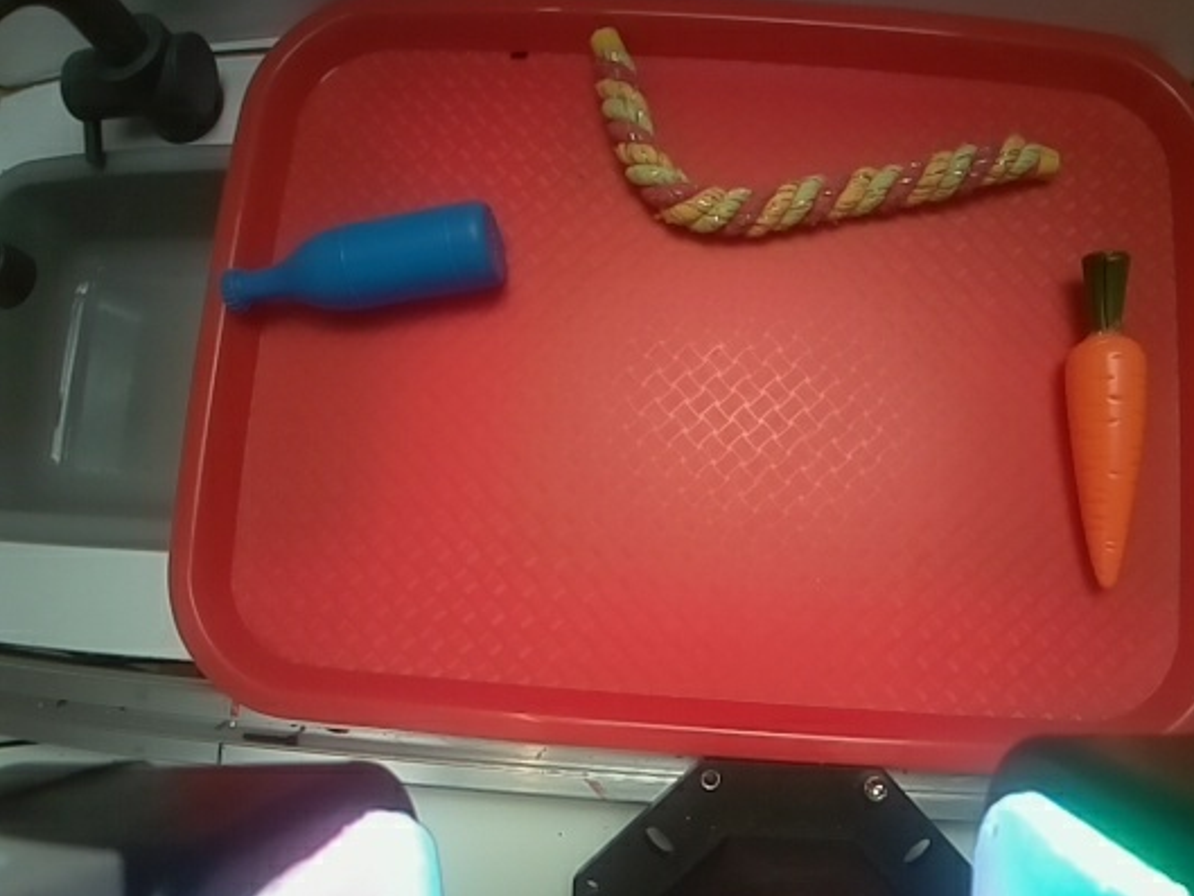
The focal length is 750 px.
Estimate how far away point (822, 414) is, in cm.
30.0
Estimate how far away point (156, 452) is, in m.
0.313
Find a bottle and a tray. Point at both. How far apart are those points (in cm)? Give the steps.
Bottle: pixel (371, 260), depth ≈ 28.1 cm
Tray: pixel (675, 680), depth ≈ 29.2 cm
Difference across the image ≈ 20.0 cm
Depth difference = 29.2 − 28.1 = 1.1 cm
Straight-line distance = √(difference across the image² + depth difference²) = √(20.0² + 1.1²) = 20.0 cm
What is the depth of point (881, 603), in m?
0.293
